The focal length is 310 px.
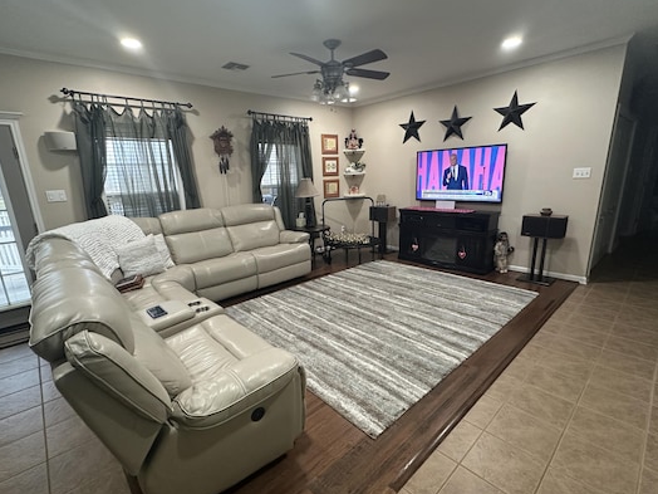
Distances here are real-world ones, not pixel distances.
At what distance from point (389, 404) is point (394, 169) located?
422 cm

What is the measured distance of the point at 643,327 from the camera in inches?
109

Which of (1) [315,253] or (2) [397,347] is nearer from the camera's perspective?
(2) [397,347]

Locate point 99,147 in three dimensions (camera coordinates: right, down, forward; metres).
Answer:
(-2.46, -1.06, 3.30)

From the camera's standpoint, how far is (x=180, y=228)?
3700mm

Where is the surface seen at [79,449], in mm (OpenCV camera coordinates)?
(-1381, 1121, 1637)

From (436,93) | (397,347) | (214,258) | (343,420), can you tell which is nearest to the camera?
(343,420)

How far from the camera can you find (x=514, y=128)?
161 inches

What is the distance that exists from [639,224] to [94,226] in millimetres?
9296

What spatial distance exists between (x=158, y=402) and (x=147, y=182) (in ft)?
11.1

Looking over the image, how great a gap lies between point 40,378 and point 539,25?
16.6 feet

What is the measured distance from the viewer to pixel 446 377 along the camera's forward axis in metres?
2.14

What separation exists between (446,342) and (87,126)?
413 centimetres

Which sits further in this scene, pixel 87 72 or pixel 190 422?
pixel 87 72

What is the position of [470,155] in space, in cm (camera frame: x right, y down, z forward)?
(196, -127, 441)

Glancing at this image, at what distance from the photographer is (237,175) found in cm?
453

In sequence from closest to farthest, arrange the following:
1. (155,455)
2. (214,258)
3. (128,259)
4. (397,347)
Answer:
(155,455) → (397,347) → (128,259) → (214,258)

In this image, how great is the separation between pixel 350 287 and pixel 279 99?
3099 mm

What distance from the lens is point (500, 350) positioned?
8.02 feet

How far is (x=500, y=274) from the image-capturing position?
4230mm

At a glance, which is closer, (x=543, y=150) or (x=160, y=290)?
(x=160, y=290)

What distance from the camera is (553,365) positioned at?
227 cm

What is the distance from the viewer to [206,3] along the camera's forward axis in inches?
90.6
